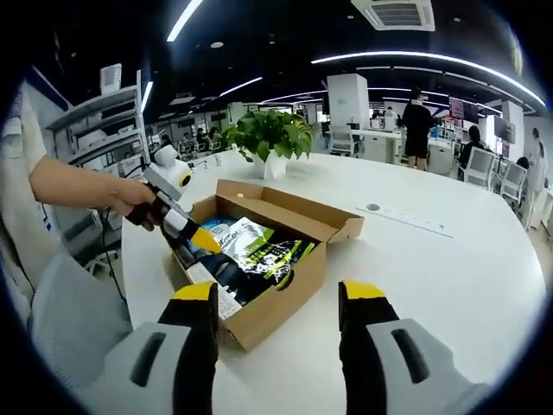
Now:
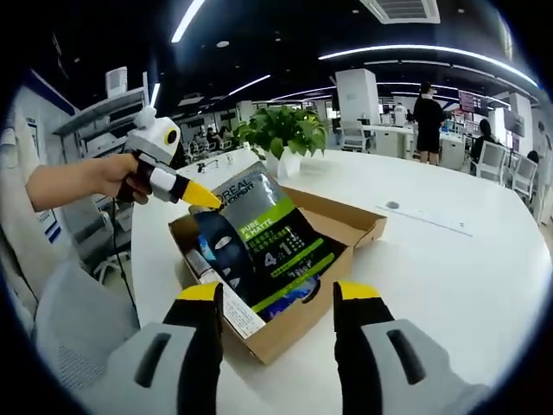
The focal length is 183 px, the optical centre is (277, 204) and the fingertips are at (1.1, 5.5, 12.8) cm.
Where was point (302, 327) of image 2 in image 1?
[280, 315]
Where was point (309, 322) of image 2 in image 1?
[287, 311]
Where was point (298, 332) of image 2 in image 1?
[276, 320]
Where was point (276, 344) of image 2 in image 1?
[255, 330]
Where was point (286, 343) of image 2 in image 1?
[265, 331]
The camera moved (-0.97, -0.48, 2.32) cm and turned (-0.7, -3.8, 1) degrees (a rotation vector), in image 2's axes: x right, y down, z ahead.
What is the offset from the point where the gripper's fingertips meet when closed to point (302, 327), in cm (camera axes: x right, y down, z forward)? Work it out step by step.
In image 1: (280, 315)
Lens distortion: too large to triangulate
Estimated depth ≈ 16.6 cm
Right of the camera ≈ 2.8 cm
Down from the camera ≈ 13.5 cm
Offset = (right, down, depth) − fingertips = (2.8, 13.5, 16.6) − (1.1, 5.5, 12.8) = (1.7, 8.0, 3.8) cm
Would the fingertips close on that exact spot? no
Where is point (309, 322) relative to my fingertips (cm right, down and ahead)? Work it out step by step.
In image 1: (287, 311)
Lens distortion: too large to triangulate
Estimated depth ≈ 17.6 cm
Right of the camera ≈ 3.8 cm
Down from the camera ≈ 13.7 cm
Offset = (right, down, depth) − fingertips = (3.8, 13.7, 17.6) − (1.1, 5.5, 12.8) = (2.7, 8.2, 4.8) cm
Would the fingertips close on that exact spot? no
